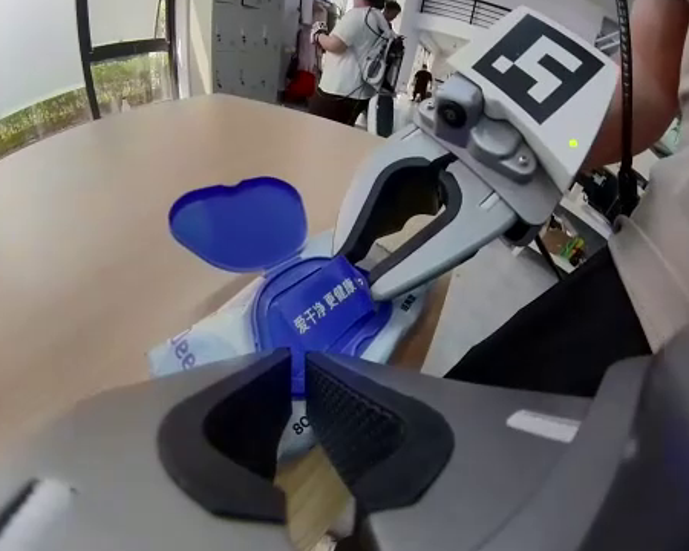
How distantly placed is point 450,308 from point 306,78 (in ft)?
10.780

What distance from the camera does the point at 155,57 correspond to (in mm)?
1242

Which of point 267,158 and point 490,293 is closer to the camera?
point 267,158

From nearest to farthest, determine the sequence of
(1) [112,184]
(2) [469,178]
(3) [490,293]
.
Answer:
(2) [469,178] → (1) [112,184] → (3) [490,293]

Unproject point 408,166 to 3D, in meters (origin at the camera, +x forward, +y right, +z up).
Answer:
(0.142, 0.044, 0.070)

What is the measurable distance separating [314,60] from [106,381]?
12.020ft

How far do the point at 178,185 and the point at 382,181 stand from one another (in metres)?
0.289

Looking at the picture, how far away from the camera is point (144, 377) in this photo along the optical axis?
0.124m

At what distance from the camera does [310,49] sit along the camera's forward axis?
85.74 inches

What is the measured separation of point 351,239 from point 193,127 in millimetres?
537

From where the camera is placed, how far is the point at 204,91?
5.016ft

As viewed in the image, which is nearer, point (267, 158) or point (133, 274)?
point (133, 274)

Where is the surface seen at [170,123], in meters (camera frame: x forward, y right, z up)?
(0.397, -0.431, 0.383)

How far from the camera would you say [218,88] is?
1.520m

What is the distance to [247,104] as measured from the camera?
59.3 centimetres

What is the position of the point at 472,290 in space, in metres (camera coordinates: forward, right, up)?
(1.544, 0.870, -0.114)

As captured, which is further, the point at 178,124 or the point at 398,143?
the point at 178,124

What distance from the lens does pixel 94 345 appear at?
11.8 cm

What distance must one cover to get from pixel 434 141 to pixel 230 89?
256.9 cm

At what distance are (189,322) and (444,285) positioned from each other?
0.275m

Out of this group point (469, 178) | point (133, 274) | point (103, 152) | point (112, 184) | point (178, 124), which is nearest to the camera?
point (469, 178)

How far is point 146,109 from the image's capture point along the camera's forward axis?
44.9 cm

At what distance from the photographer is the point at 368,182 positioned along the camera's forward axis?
150 millimetres
